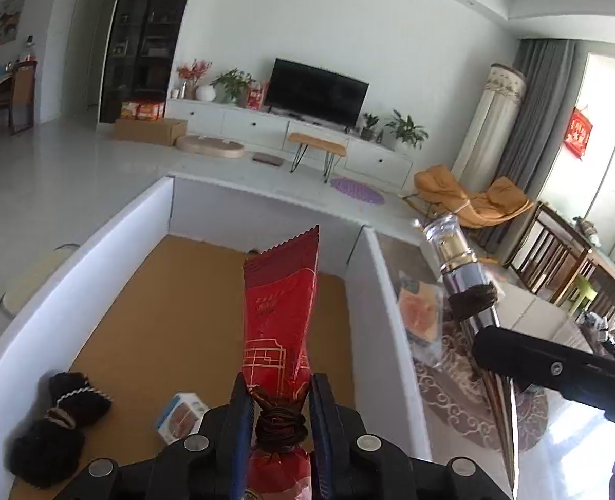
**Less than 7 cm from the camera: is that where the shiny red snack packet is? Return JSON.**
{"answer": false}

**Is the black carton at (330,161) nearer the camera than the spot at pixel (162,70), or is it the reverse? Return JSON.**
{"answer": null}

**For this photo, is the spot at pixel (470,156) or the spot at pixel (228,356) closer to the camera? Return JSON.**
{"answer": "spot at pixel (228,356)"}

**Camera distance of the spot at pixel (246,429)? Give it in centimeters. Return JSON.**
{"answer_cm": 8.2}

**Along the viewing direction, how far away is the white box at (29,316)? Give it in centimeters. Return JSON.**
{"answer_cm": 16.5}

